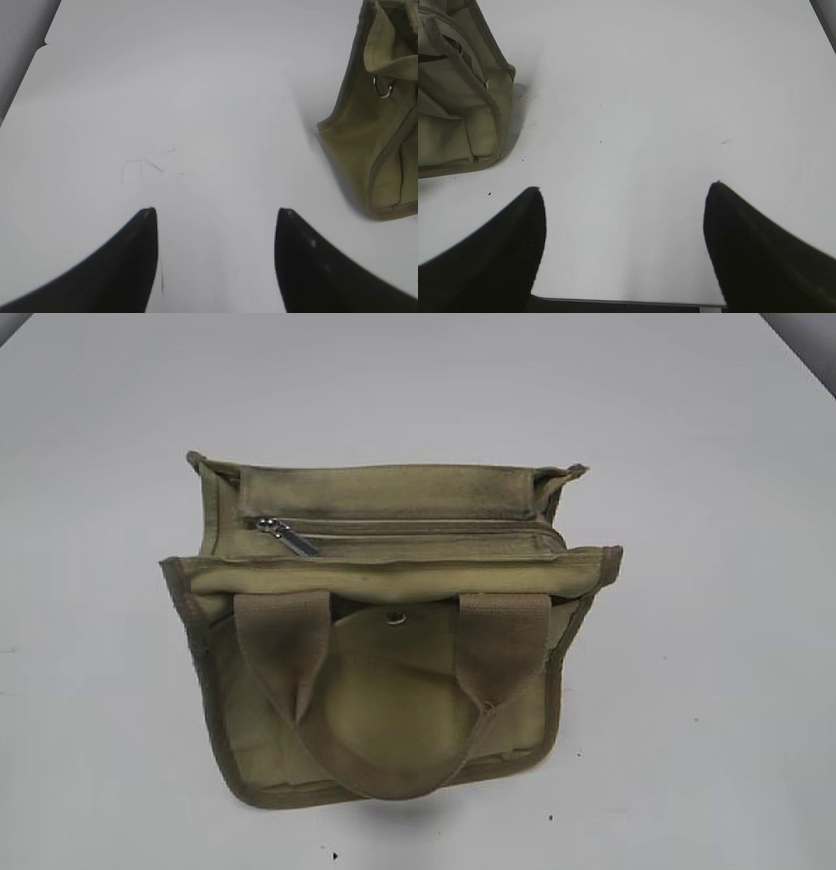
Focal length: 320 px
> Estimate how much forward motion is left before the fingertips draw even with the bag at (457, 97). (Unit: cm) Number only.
23.0
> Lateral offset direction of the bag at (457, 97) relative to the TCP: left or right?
left
